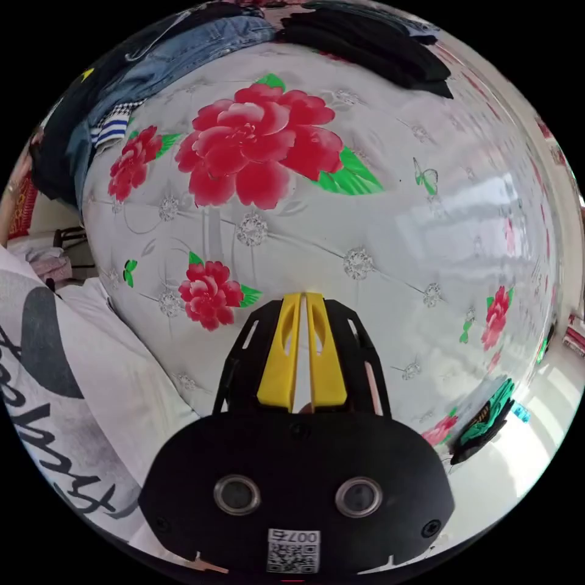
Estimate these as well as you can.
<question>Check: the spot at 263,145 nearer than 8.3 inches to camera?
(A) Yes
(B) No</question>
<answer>A</answer>
